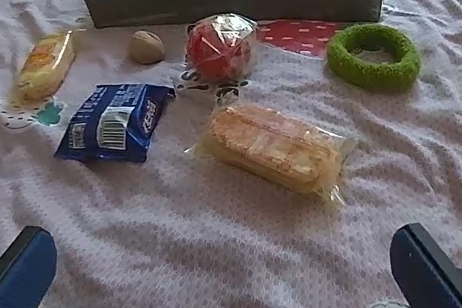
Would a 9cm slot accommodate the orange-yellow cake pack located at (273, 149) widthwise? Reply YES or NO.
YES.
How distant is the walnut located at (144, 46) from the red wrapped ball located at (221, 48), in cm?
10.0cm.
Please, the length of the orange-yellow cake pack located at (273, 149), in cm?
8.7cm.
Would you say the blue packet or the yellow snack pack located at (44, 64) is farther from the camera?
The yellow snack pack.
